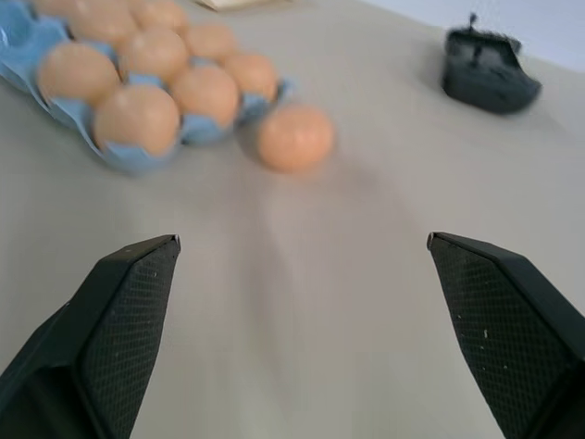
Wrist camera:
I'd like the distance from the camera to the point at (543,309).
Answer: The point at (543,309) sits about 6.3 cm away.
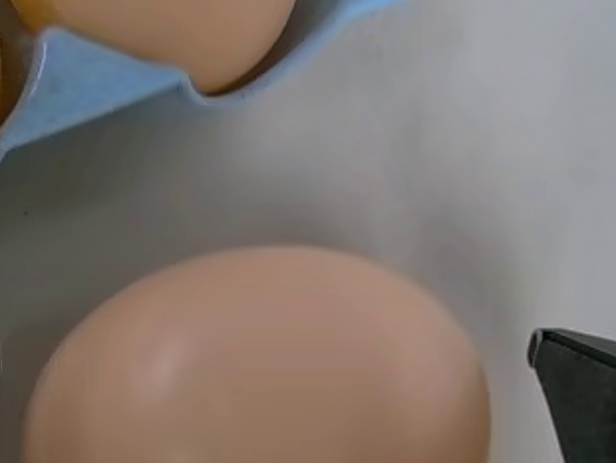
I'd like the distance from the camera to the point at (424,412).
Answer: The point at (424,412) sits about 8.3 cm away.
